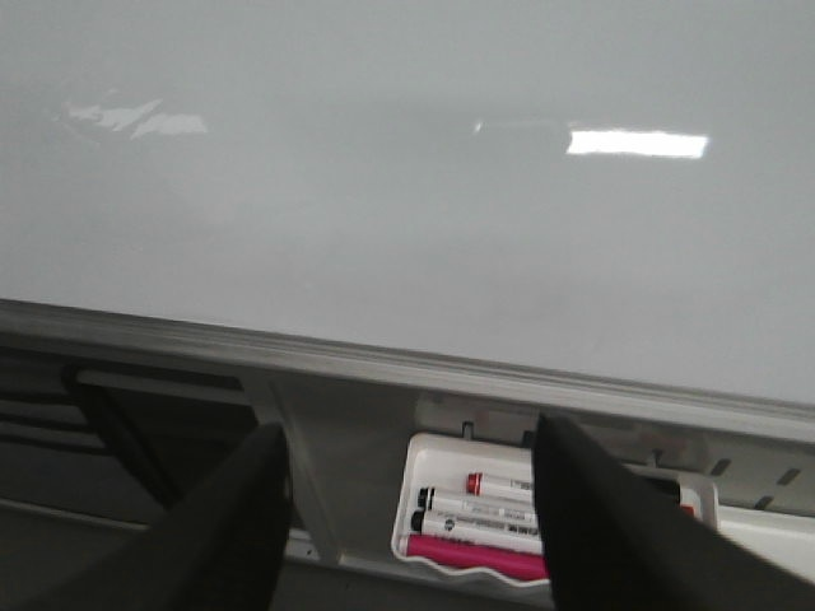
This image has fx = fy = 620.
Camera view: the white marker at pixel (481, 484) left or right of the gripper?
right

Would the gripper still be short of the white marker at pixel (481, 484) after advancing 10 centimetres in the direction it points? True or false?
true

